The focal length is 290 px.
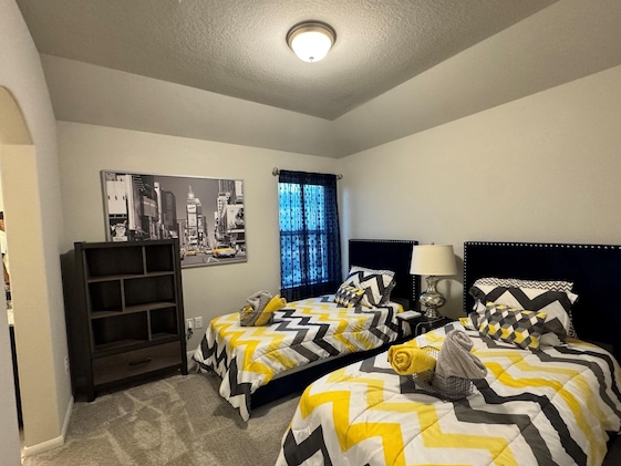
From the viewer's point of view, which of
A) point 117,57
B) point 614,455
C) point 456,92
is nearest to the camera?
point 614,455

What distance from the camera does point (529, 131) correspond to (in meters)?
2.35

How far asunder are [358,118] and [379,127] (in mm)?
254

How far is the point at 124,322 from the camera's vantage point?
2739 mm

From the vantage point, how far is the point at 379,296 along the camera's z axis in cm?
297

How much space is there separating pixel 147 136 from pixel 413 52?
2486mm

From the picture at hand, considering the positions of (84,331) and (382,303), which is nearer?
(84,331)

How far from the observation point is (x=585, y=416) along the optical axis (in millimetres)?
1286

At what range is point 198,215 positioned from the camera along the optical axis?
123 inches

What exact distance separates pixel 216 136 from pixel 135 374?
2445mm

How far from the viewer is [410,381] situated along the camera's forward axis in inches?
56.9

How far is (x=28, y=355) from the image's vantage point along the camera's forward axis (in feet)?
5.80

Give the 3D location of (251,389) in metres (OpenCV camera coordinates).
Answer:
(-0.41, 1.10, 1.98)

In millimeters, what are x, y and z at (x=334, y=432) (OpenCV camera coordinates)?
(105, 868, 1219)

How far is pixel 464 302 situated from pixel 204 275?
264 centimetres

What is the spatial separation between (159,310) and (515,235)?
337cm

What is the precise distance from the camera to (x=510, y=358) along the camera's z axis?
5.52 feet

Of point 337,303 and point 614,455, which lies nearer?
point 614,455

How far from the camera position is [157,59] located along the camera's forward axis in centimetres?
216

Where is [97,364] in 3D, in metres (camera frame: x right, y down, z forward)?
(-1.77, 1.11, 2.36)

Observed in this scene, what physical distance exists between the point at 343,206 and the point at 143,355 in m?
2.89

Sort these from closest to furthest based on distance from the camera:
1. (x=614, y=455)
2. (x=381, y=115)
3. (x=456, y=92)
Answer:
1. (x=614, y=455)
2. (x=456, y=92)
3. (x=381, y=115)

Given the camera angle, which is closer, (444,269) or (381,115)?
(444,269)
